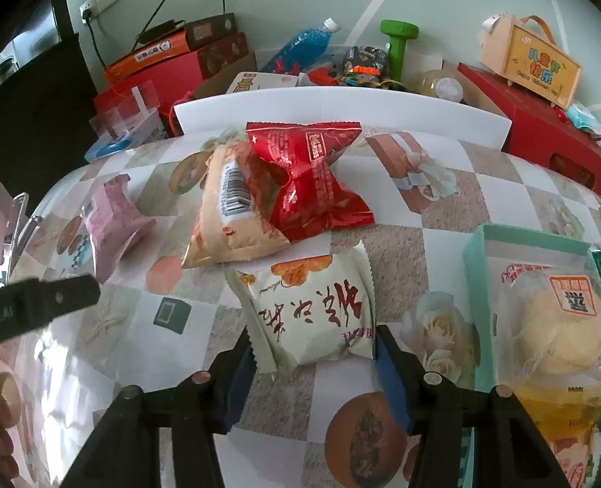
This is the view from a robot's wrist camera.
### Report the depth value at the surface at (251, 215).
around 13.3 cm

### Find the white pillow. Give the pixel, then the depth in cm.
not in this picture

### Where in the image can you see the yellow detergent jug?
not in this picture

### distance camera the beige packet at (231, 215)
around 13.2 cm

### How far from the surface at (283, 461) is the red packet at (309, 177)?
around 14.3 cm

